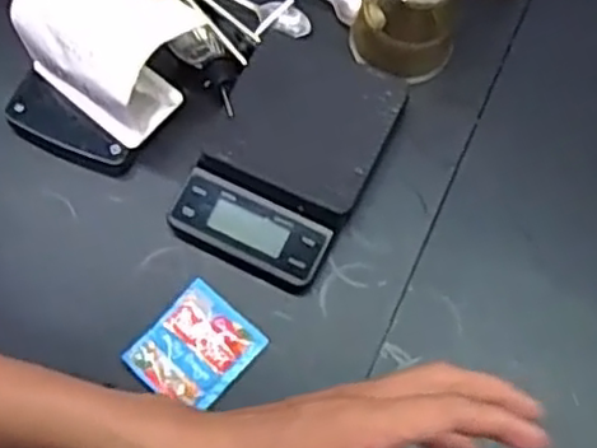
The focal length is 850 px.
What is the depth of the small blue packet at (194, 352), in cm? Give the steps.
Edge pixels: (231, 305), (150, 390)
True size ~ 9.2 cm
Apparent size = sqrt((231 - 150)**2 + (390 - 305)**2) = 117 px
Depth = focal length * true size / apparent size = 850 * 9.2 / 117 = 66.8 cm
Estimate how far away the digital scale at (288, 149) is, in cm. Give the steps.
Edge pixels: (340, 46), (232, 260)
True size ~ 20.1 cm
Apparent size = sqrt((340 - 232)**2 + (260 - 46)**2) = 240 px
Depth = focal length * true size / apparent size = 850 * 20.1 / 240 = 71.2 cm
